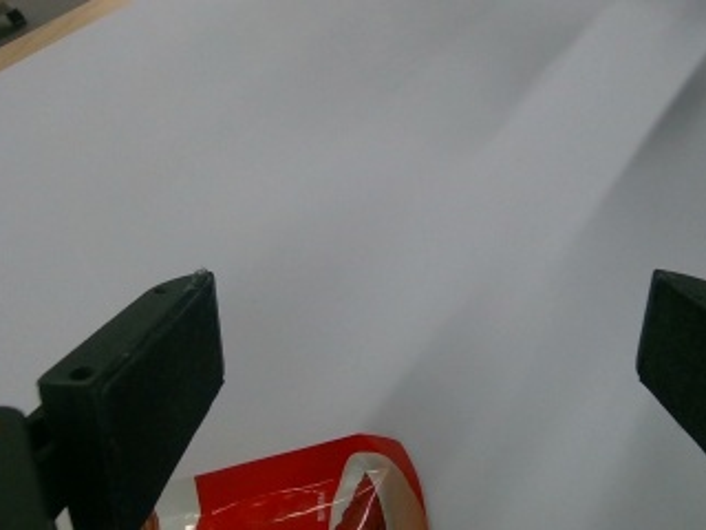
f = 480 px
Is pixel (252, 385) more in the foreground than the red packet seen at (351, 489)? No
How far does the camera sit from pixel (221, 288) in centimetres? Leave out the unit. 19.7
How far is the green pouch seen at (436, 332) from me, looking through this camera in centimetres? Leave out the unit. Not found
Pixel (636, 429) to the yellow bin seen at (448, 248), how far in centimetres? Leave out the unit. Not in view
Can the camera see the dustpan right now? No
